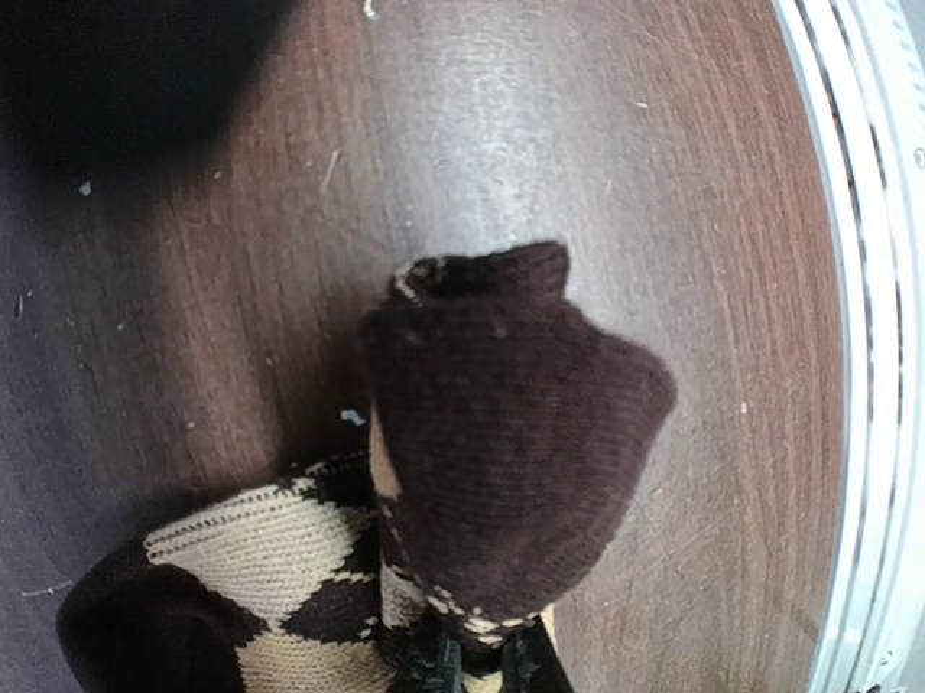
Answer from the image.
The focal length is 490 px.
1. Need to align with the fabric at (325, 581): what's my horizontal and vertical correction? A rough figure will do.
3 cm left, then 1 cm up
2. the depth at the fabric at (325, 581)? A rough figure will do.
Approximately 8 cm
